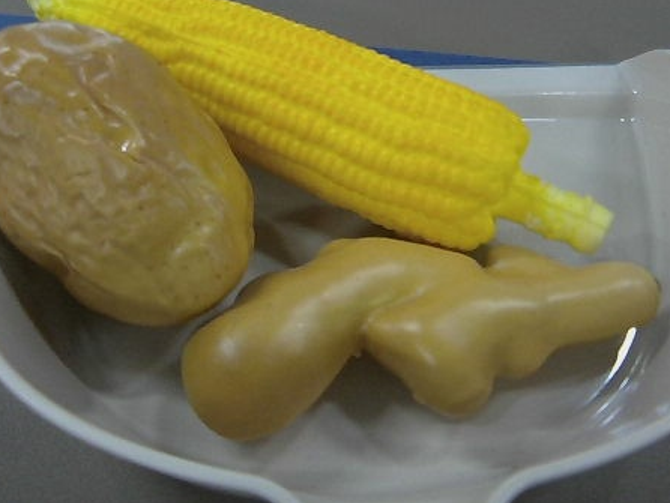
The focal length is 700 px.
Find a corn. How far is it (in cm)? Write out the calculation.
Pixel: (385, 140)
Opposite edges: (289, 179), (344, 41)
Span in the image = √((344 - 289)² + (179 - 41)²) = 149 px
True span ≈ 4.4 cm
Depth = focal length × true span / span in the image = 700 × 4.4 / 149 = 20.7 cm
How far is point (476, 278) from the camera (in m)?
0.182
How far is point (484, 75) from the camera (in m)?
0.271
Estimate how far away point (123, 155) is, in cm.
16.3
